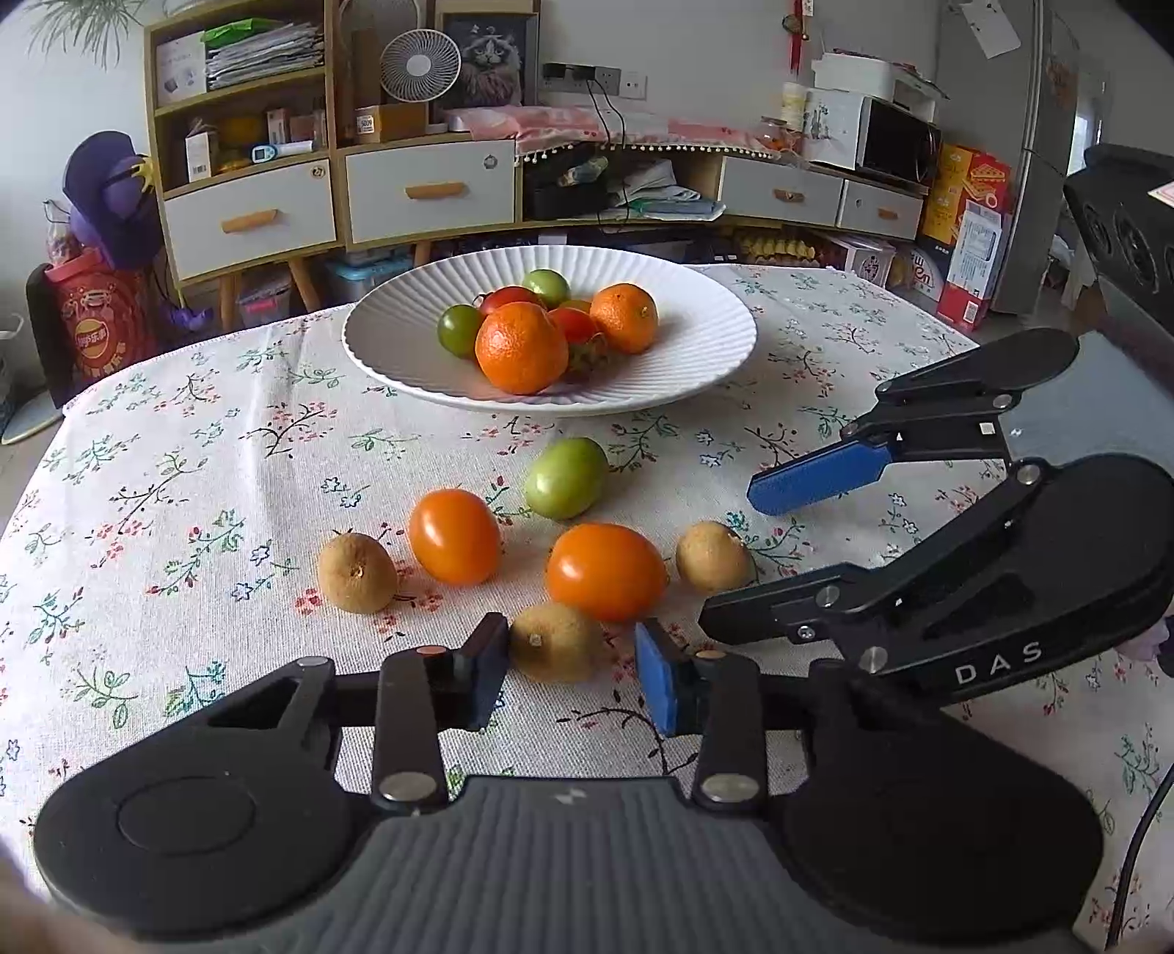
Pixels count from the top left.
If a plate must go to the left of both the brown kiwi-like fruit located at (356, 571) and the red tomato located at (577, 326) in the image, which one must it go beside, the red tomato located at (577, 326) or the brown kiwi-like fruit located at (356, 571)?
the brown kiwi-like fruit

If this scene were split into depth-ordered layers for compositing, would the layer for the orange tomato located at (454, 538) sit above the layer for the red tomato located at (577, 326)?
yes

Would pulling the brown kiwi-like fruit located at (356, 571) to the right bring it closer to the centre of the photo?
yes

